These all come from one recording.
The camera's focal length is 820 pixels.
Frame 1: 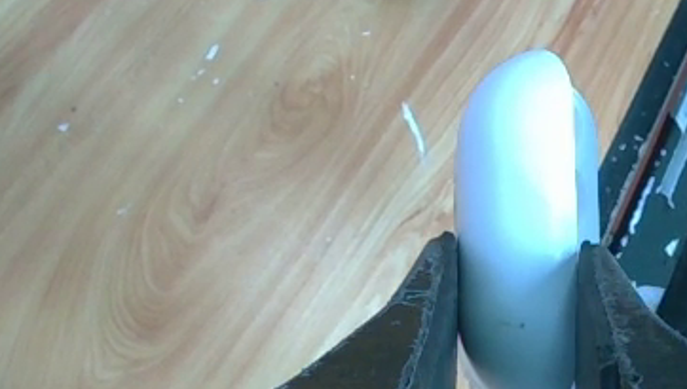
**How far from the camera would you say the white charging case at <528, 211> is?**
About 13.4 centimeters

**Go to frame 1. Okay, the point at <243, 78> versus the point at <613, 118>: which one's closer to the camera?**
The point at <243, 78>

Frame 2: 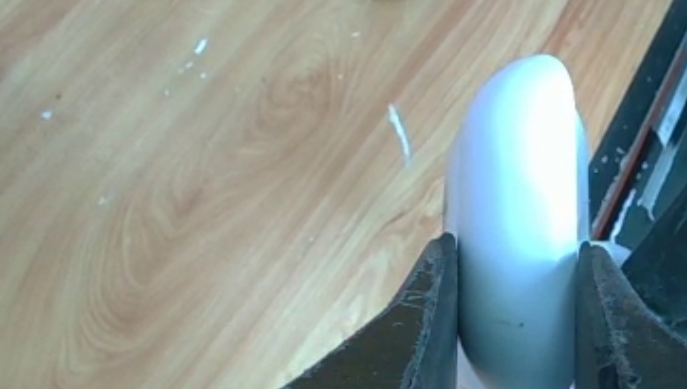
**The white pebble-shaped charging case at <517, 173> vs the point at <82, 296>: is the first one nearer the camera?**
Yes

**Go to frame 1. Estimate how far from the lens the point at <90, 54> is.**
About 36.8 centimeters

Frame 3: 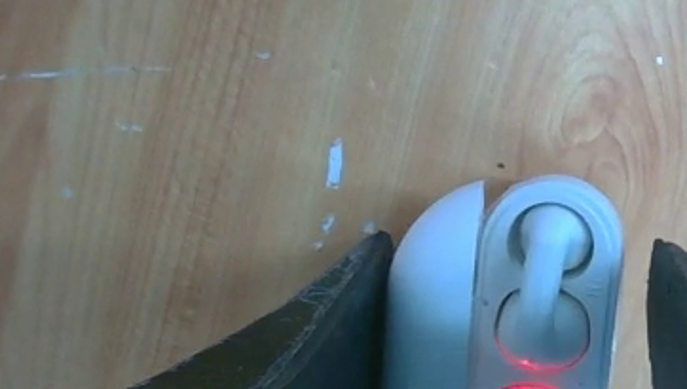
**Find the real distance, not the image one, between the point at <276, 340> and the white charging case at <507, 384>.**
About 5.3 centimeters

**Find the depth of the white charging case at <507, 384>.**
About 13.8 centimeters

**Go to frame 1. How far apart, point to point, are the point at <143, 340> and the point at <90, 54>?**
About 12.0 centimeters

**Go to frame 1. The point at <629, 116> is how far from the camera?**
About 49.6 centimeters

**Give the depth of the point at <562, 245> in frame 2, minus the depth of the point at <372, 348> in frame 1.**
3.7 centimeters

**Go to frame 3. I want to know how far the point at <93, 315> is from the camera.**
About 15.6 centimeters

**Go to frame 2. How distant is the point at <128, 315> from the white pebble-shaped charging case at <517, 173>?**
About 25.6 centimeters

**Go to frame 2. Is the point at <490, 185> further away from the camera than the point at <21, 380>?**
No

